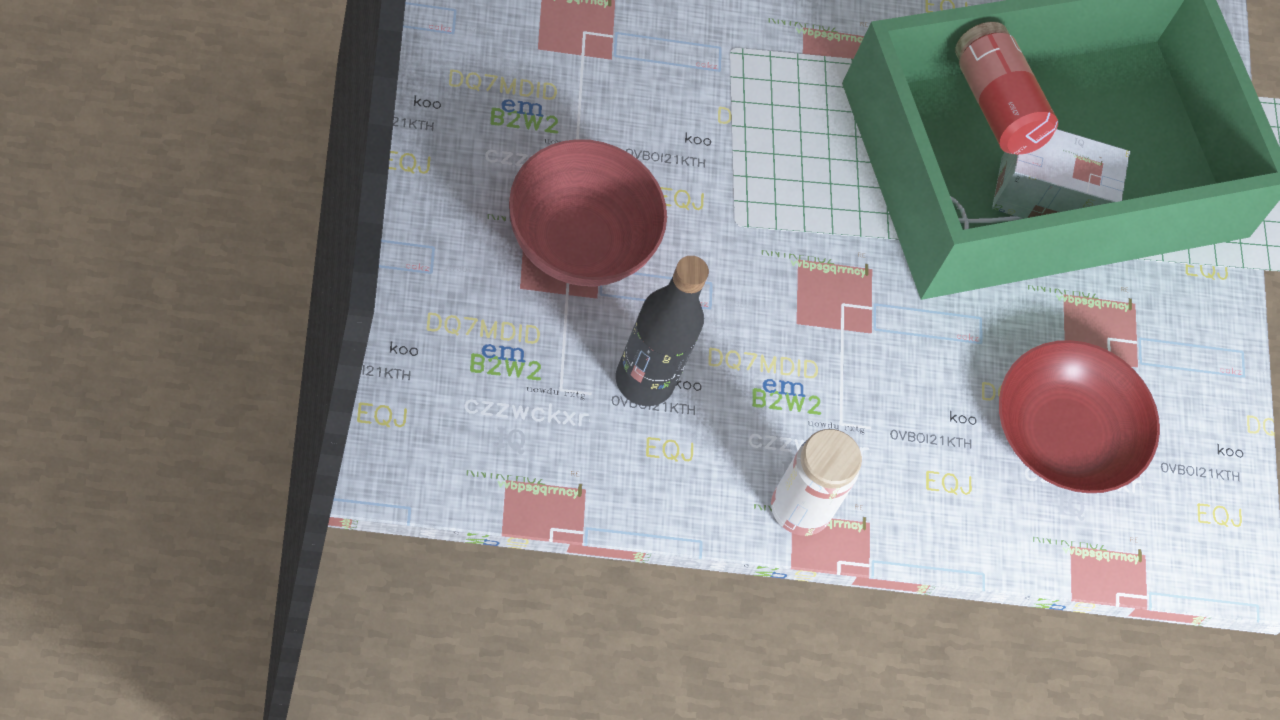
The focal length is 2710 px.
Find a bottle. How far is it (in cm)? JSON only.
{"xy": [663, 336], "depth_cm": 252.0}
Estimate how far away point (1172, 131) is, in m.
2.900
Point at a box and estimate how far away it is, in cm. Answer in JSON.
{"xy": [1060, 177], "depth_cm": 274.8}
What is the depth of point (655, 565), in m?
3.467
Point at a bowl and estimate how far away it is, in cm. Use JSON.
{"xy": [1079, 416], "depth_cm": 272.7}
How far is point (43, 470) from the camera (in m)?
3.370
